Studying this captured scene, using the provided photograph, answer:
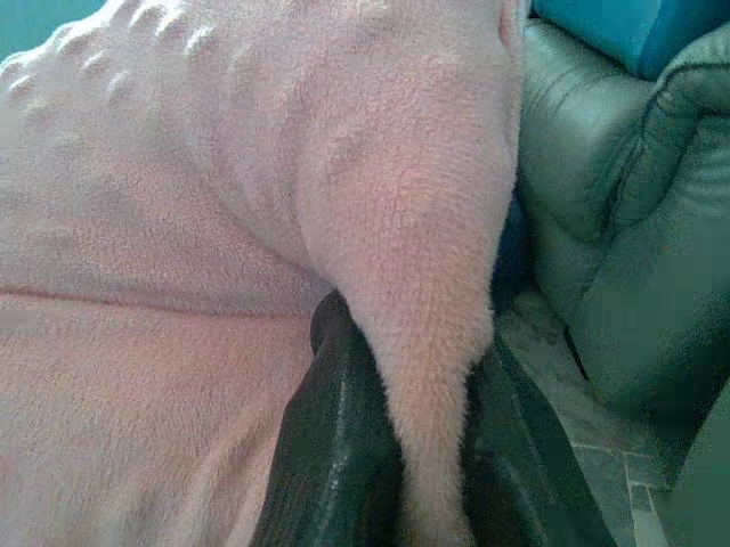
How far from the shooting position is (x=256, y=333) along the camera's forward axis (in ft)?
0.354

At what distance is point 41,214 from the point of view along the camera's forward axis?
0.119 meters

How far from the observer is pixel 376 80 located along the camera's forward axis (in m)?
0.076

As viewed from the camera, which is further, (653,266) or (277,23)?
(653,266)

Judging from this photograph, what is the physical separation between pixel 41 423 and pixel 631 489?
2.508 feet

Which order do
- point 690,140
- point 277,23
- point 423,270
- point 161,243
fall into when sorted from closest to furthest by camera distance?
point 423,270 → point 277,23 → point 161,243 → point 690,140

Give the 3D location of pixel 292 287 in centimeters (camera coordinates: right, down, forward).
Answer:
(-1.7, 0.3, 10.4)

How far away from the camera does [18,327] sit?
0.113 meters

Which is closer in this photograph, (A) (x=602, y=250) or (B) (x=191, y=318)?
(B) (x=191, y=318)

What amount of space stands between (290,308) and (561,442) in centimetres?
6.5

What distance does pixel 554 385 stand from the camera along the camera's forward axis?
0.790m

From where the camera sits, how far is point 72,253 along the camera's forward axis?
11.5 cm

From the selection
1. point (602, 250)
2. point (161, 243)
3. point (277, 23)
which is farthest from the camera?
point (602, 250)

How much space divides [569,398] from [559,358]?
0.266ft

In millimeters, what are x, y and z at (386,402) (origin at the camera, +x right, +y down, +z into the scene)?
(2, 17, 60)

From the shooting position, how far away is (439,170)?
65 mm

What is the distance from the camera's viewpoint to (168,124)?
0.107 meters

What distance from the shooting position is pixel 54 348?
4.28 inches

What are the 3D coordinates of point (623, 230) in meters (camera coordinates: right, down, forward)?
(0.338, -0.055, 0.615)

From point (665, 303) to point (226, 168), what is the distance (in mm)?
586

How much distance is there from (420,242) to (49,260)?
10.3cm

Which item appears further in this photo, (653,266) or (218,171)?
(653,266)
